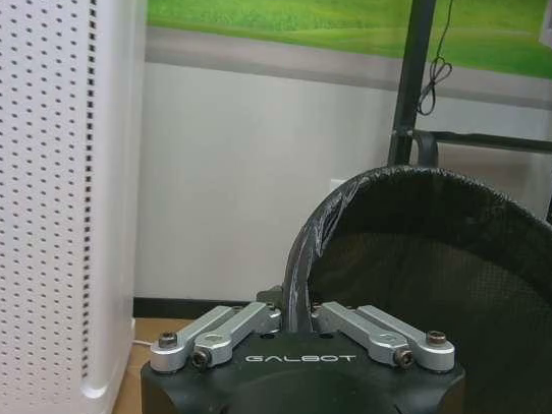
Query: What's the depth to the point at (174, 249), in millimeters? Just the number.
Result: 1107
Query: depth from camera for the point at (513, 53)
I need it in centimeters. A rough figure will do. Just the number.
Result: 115
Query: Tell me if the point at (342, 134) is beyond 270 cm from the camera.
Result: Nope.
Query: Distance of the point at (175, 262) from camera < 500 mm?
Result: Nope.
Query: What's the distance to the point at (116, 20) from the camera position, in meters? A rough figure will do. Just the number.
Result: 0.51
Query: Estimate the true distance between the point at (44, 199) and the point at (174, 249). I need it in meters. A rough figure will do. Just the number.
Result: 0.60
